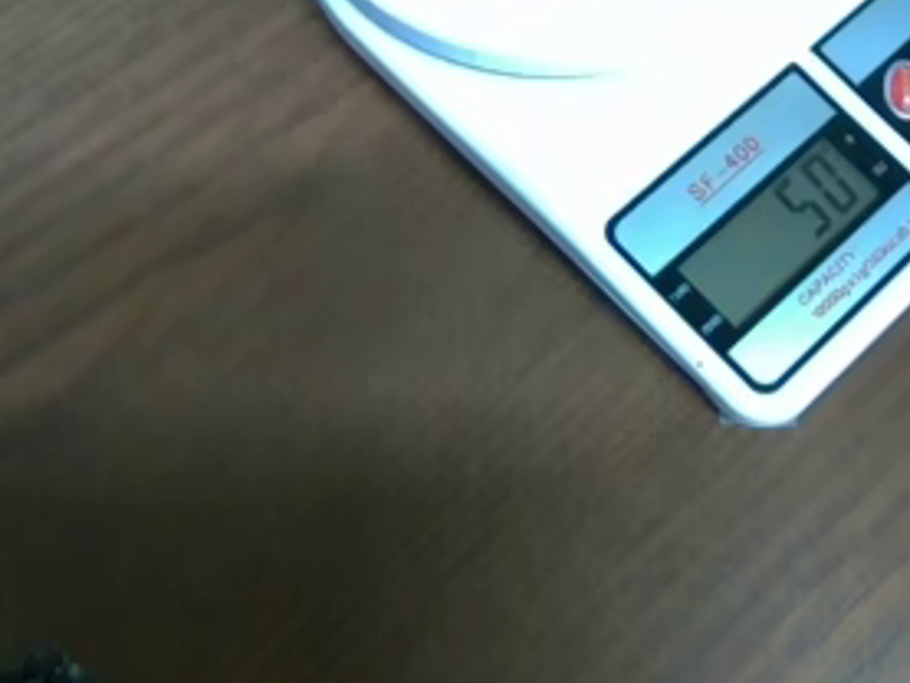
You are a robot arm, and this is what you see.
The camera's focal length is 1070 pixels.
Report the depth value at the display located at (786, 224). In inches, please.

I'd estimate 9.9 inches.

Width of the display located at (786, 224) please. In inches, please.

I'd say 0.8 inches.

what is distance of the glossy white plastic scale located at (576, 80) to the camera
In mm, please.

260 millimeters.

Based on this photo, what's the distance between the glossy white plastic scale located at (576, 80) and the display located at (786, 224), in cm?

It comes to 6.2 centimeters.

